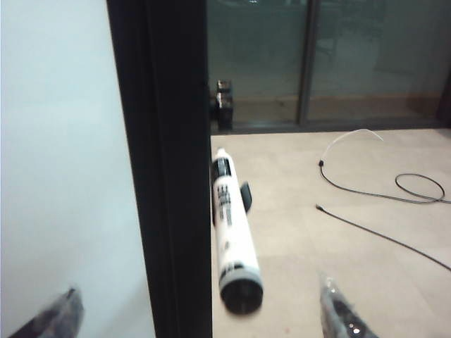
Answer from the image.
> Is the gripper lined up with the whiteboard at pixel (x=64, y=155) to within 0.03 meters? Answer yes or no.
no
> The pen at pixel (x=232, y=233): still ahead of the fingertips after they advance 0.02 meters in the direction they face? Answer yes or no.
yes
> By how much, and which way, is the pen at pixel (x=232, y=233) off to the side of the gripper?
Best guess: 0.010 meters to the right.
